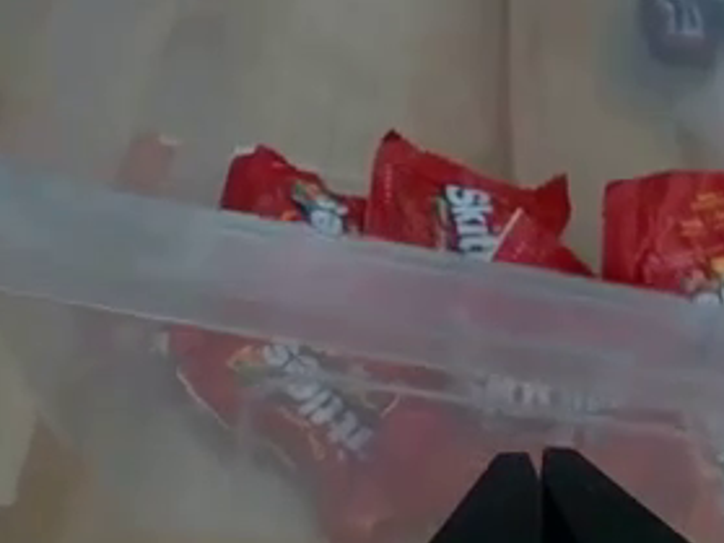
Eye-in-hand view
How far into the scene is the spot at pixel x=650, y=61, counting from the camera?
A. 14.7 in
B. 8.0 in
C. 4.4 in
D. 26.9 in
A.

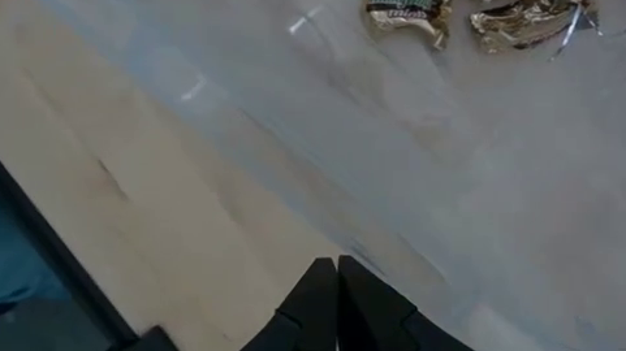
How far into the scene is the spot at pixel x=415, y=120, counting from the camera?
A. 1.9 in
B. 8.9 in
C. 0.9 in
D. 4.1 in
B.

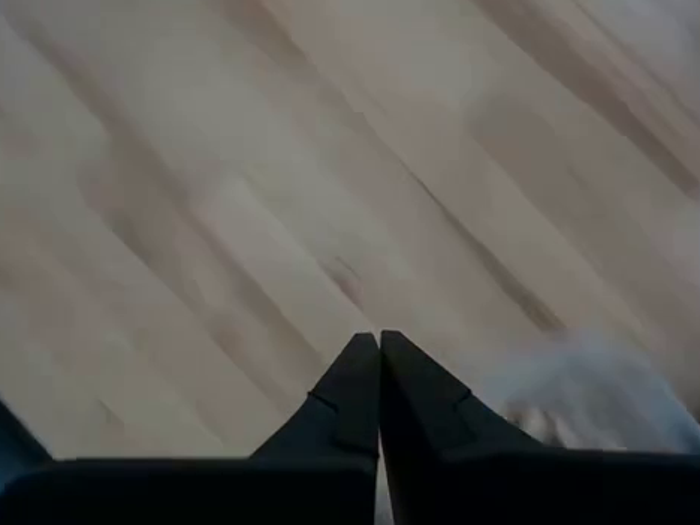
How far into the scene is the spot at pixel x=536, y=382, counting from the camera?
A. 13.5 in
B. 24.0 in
A.

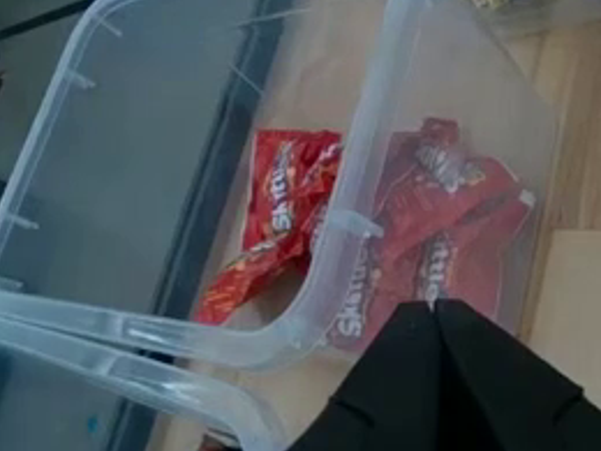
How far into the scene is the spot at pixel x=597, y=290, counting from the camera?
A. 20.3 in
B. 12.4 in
B.

